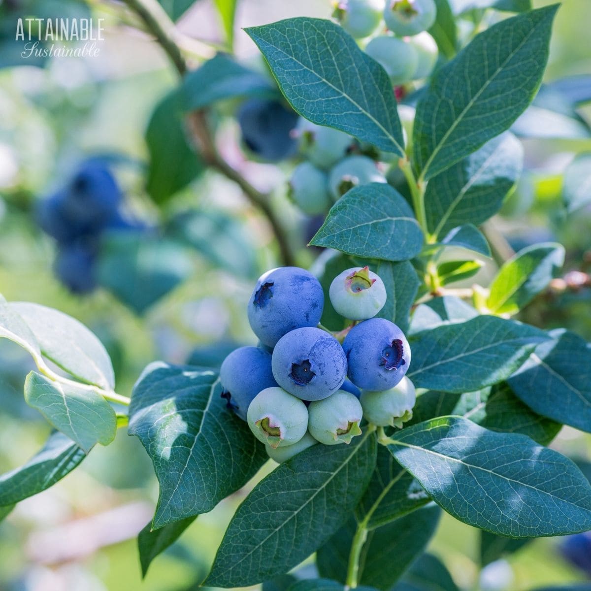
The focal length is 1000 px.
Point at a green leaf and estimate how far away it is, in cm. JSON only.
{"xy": [485, 92], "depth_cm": 22.2}
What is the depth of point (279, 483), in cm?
20.1
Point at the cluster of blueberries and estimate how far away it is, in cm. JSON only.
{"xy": [317, 362], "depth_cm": 18.9}
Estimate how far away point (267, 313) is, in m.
0.20
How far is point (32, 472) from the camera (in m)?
0.22
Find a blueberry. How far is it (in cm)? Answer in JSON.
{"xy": [284, 303], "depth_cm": 19.8}
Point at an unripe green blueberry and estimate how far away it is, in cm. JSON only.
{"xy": [277, 417], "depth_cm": 19.4}
